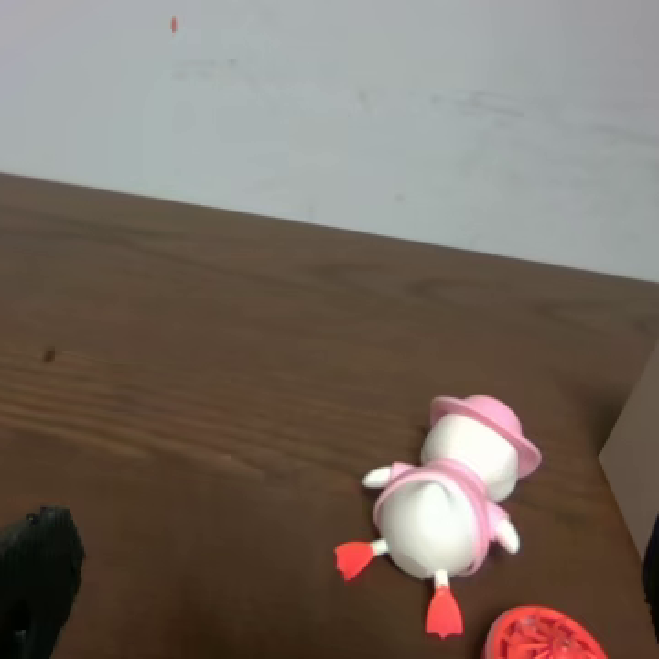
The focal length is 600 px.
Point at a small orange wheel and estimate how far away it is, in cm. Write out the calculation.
Position in the image: (537, 632)
Edges: (489, 632), (588, 632)
Size in pixels = 588 − 489 = 99 px
True size ≈ 4.2 cm
Depth = focal length × true size ÷ size in pixels = 600 × 4.2 ÷ 99 = 25.5 cm
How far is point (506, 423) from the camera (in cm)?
30.9
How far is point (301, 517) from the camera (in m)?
0.30
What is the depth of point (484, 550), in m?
0.27
